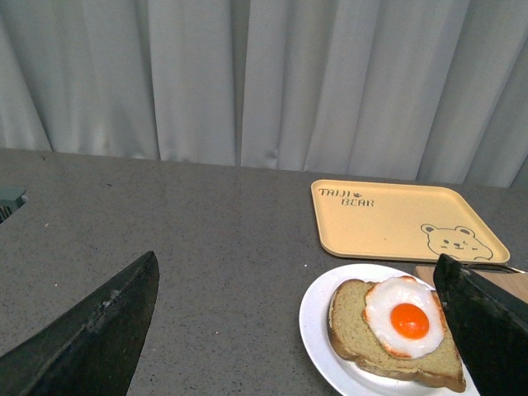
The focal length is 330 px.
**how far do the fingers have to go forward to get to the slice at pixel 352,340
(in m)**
0.146m.

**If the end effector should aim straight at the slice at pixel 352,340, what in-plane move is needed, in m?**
Right 0.083m, down 0.230m.

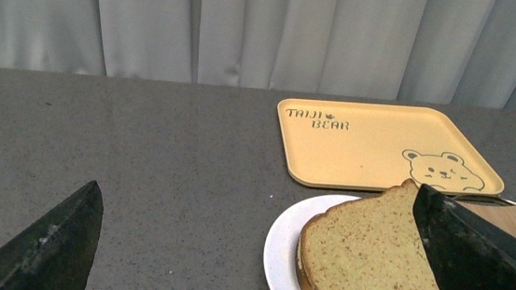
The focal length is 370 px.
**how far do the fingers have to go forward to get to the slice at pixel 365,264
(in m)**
0.155m.

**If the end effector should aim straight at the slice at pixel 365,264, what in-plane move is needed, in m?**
Right 0.125m, down 0.216m.

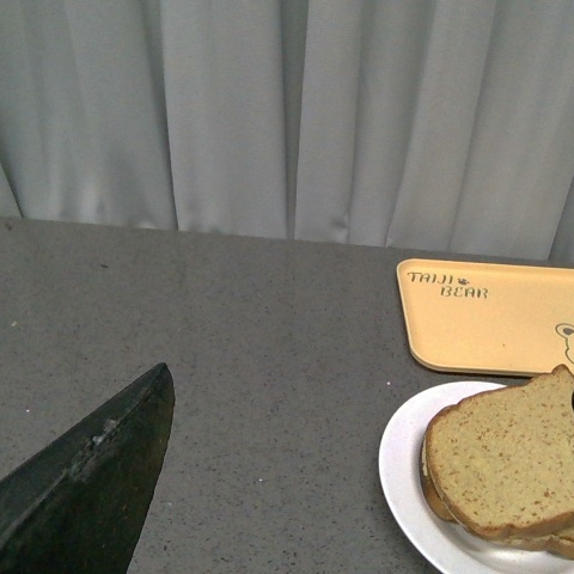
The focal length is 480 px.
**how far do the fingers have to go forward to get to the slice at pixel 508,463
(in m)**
0.161m.

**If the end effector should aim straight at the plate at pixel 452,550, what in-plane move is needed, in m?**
Right 0.078m, down 0.252m.

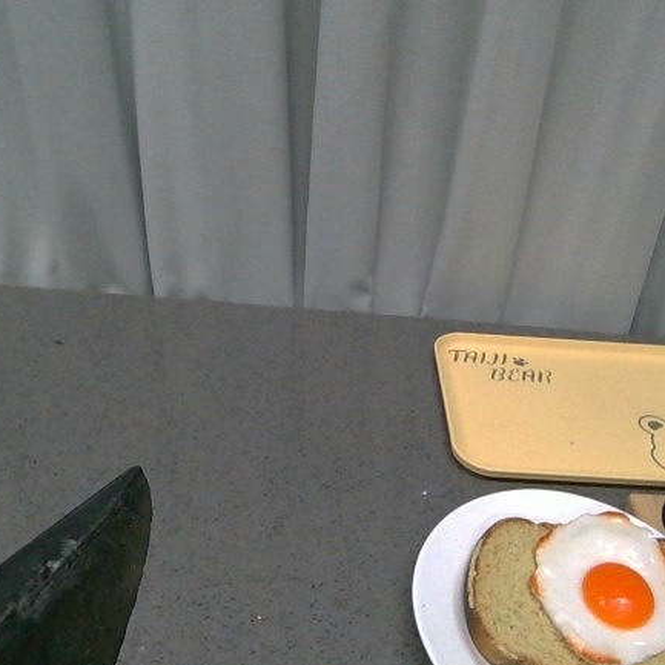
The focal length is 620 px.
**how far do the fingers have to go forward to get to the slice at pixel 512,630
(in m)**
0.148m.

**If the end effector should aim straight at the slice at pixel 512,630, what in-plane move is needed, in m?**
Right 0.084m, down 0.229m.

